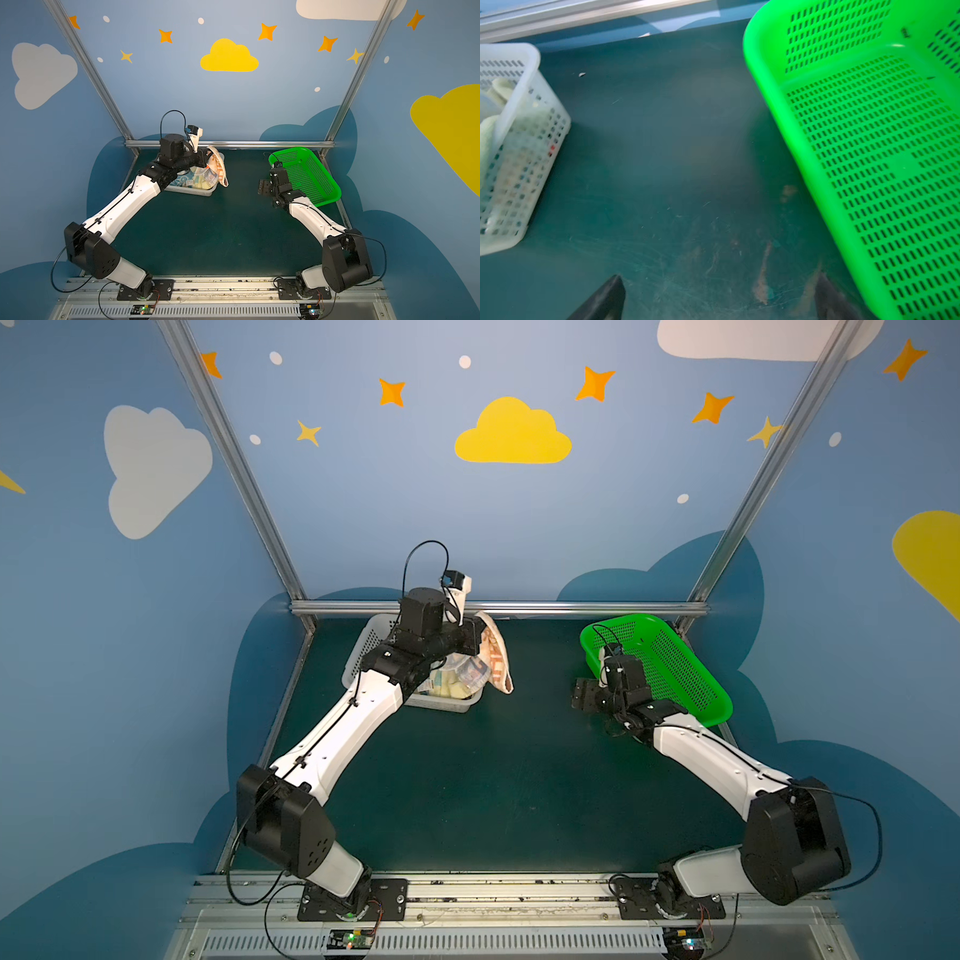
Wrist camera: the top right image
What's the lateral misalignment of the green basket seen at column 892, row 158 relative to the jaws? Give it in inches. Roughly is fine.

8 in right

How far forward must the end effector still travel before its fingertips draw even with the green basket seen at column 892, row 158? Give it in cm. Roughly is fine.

approx. 14 cm

